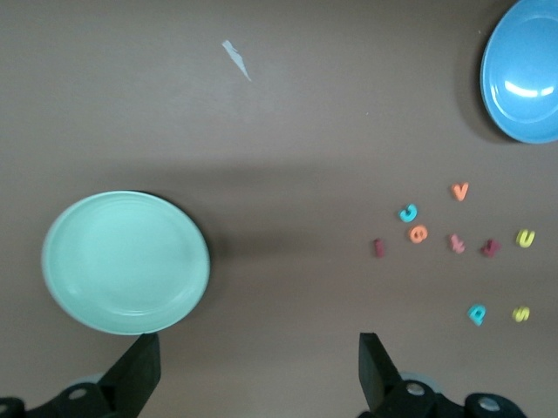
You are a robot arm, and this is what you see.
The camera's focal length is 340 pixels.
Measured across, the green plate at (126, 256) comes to 7.9 inches.
